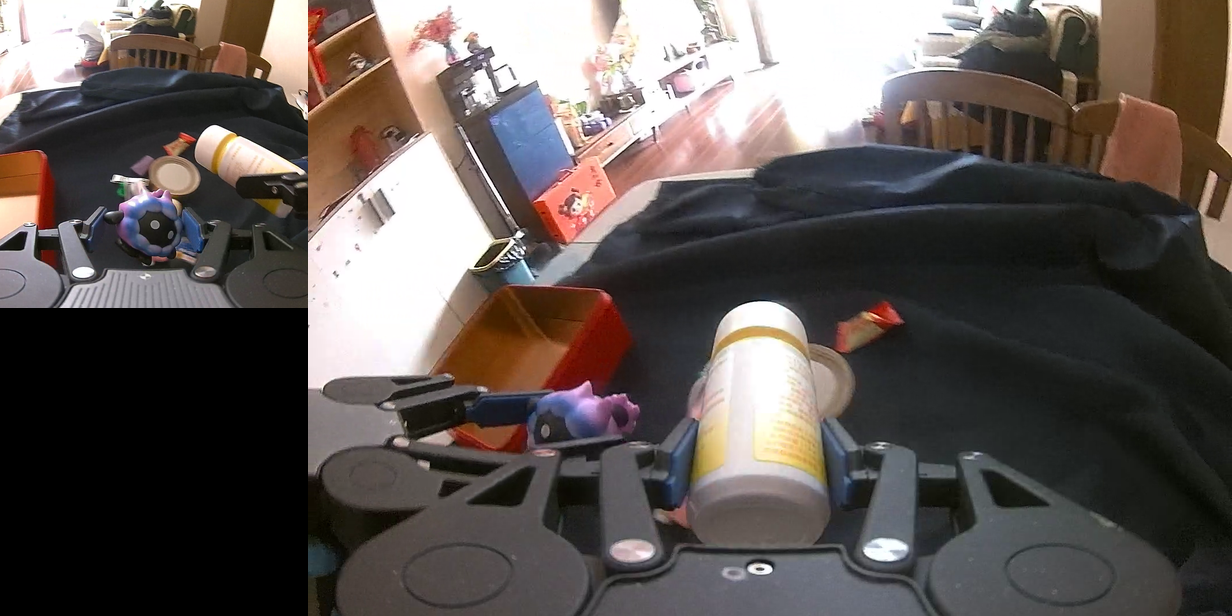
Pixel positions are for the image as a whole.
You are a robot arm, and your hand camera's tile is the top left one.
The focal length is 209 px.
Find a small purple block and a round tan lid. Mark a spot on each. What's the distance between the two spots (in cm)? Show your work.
Small purple block: at (142, 165), depth ≈ 33.8 cm
Round tan lid: at (175, 176), depth ≈ 31.8 cm
Offset in the image plane ≈ 5.4 cm
Depth offset = 33.8 − 31.8 = 2.0 cm
Total distance = √(offset in the image plane² + depth offset²) = √(5.4² + 2.0²) = 5.8 cm
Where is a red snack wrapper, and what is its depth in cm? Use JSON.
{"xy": [179, 142], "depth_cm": 37.0}
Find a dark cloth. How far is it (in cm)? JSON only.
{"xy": [119, 121], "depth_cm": 38.1}
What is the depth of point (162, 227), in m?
0.135
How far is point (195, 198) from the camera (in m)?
0.312
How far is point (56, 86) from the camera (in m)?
0.516
